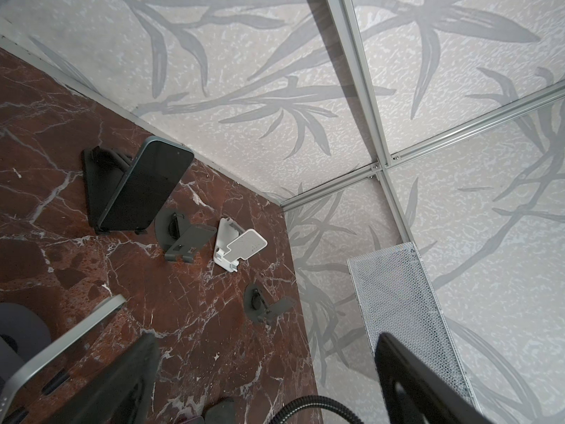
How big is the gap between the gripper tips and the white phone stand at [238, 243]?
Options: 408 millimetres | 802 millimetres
408 millimetres
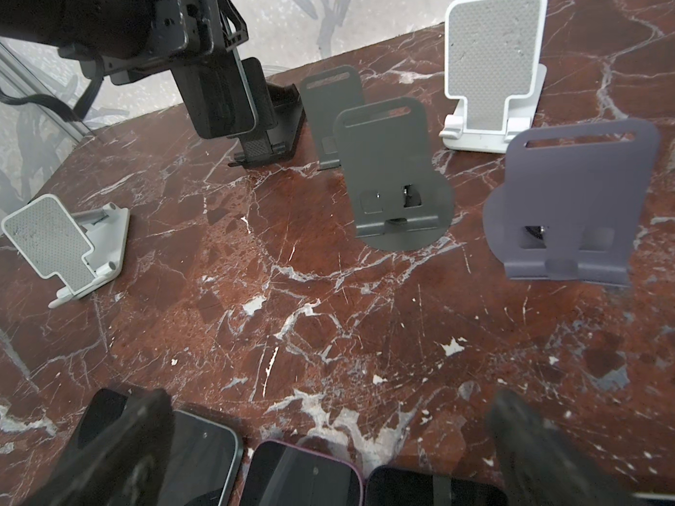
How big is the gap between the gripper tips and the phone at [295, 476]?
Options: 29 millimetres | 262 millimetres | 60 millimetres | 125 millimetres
125 millimetres
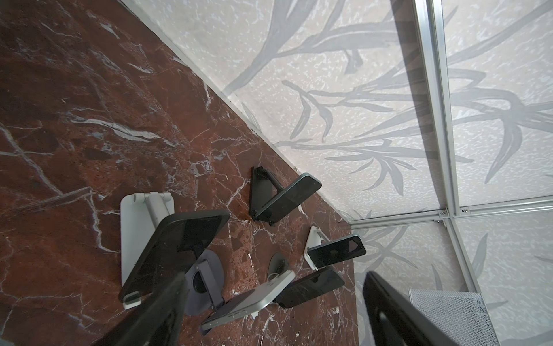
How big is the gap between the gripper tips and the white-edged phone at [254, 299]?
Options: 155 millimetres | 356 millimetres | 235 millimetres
155 millimetres
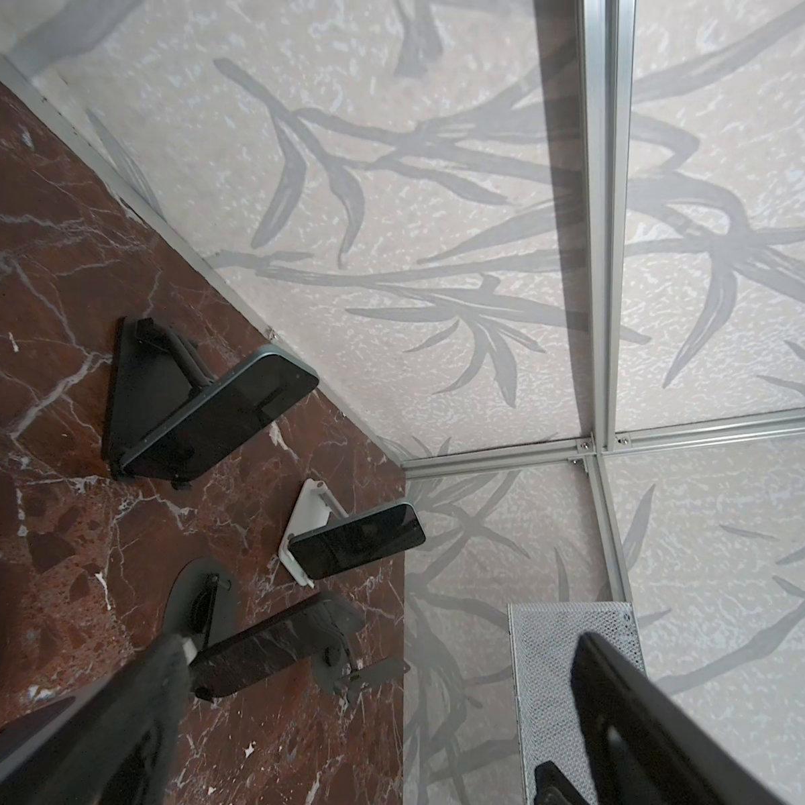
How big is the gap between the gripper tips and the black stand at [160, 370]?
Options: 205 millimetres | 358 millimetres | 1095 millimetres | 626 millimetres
358 millimetres
